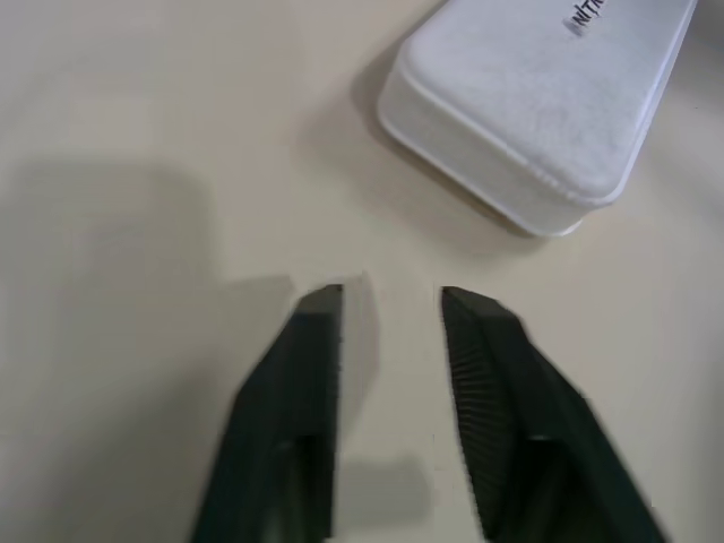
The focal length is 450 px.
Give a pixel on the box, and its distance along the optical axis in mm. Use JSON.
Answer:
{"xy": [543, 102], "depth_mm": 126}

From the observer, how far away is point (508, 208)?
5.47 inches

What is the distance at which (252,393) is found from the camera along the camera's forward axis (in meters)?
0.067

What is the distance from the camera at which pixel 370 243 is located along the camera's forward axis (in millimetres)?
135

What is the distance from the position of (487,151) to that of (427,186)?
0.027 m

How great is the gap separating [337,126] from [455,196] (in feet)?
0.150

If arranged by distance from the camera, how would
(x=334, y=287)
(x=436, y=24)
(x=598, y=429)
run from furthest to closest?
(x=436, y=24) > (x=334, y=287) > (x=598, y=429)

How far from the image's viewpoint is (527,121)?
12.3 centimetres

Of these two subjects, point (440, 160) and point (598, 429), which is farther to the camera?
point (440, 160)

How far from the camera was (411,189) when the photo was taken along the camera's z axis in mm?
147

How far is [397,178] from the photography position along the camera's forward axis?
147mm

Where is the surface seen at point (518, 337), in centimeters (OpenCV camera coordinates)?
(2.6, 1.1, 7.3)

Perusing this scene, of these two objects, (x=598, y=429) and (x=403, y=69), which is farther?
(x=403, y=69)

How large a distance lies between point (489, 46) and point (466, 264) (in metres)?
0.064

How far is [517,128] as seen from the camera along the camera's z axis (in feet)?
0.399

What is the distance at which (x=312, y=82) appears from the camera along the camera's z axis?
150mm

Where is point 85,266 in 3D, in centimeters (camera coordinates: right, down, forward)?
(-7.0, -0.2, 11.1)

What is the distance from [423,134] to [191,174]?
69 millimetres
